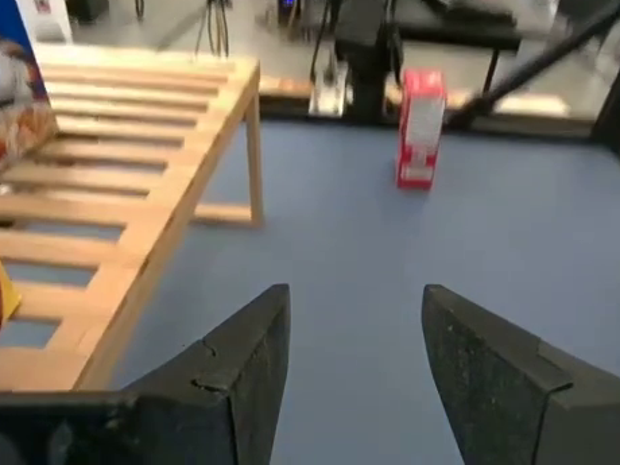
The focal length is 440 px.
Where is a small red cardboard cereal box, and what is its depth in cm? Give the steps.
Pixel: (423, 105)
Edge pixels: (416, 187), (426, 71)
Size in pixels = sqrt((426 - 416)^2 + (187 - 71)^2) = 116 px
Real size: about 13.3 cm
Depth = focal length * real size / size in pixels = 440 * 13.3 / 116 = 50.4 cm
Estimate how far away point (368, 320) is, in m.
0.369
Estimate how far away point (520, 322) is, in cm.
37.7
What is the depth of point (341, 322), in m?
0.365
